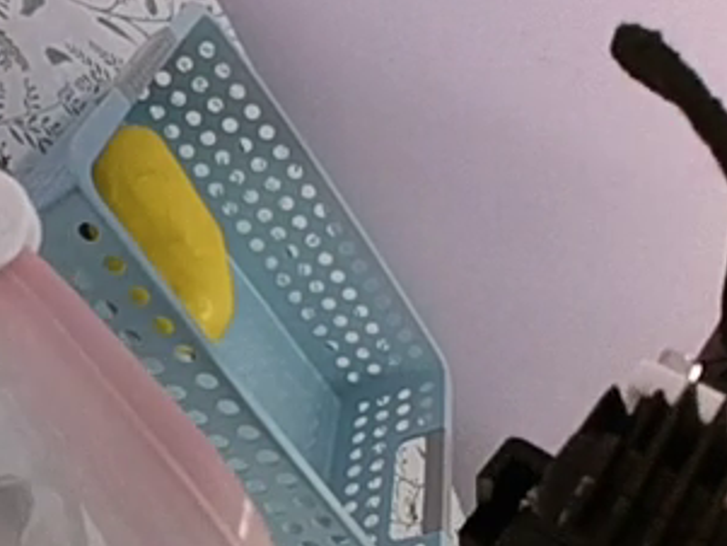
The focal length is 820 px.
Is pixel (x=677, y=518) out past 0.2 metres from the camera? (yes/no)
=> No
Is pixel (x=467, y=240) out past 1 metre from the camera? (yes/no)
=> No
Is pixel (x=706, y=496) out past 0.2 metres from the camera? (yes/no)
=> No
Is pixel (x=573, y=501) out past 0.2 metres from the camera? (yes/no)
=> No
